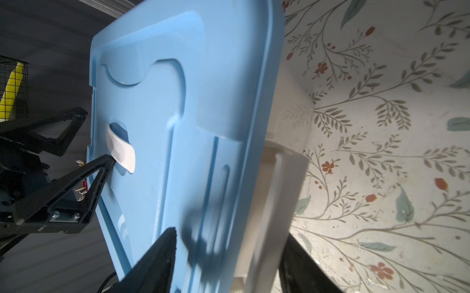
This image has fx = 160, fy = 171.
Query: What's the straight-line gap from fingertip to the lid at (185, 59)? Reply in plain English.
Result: That's about 0.096 metres.
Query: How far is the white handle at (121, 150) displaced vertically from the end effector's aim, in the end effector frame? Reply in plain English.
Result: It's 0.008 metres up.
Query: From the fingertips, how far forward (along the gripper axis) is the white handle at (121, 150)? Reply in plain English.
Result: 0.083 metres forward.
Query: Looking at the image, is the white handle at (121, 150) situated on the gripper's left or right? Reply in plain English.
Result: That's left.
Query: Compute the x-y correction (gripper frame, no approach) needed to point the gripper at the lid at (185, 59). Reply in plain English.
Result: It's 0.021 metres left and 0.085 metres up.
